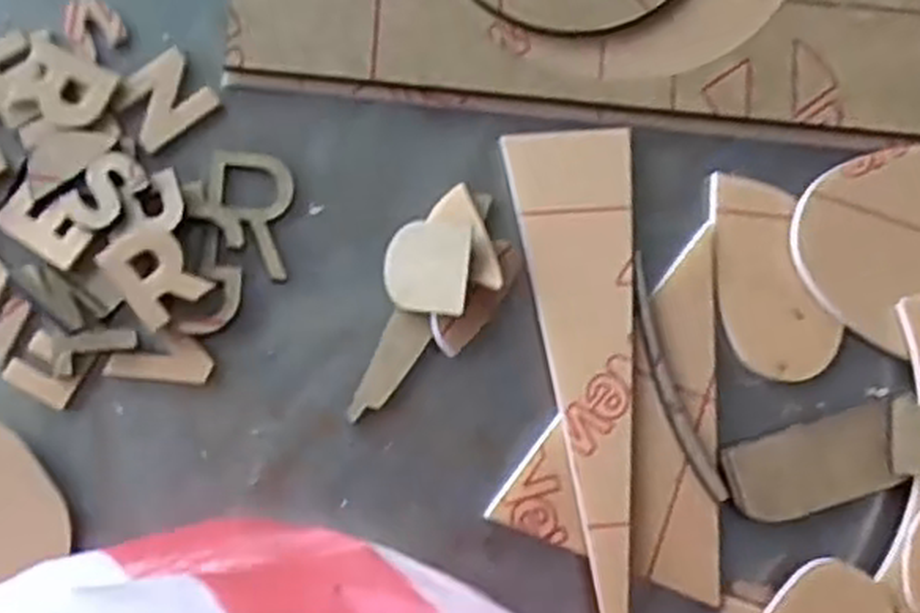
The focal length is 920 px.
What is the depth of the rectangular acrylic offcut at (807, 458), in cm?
28.6
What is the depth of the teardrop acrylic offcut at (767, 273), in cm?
29.8
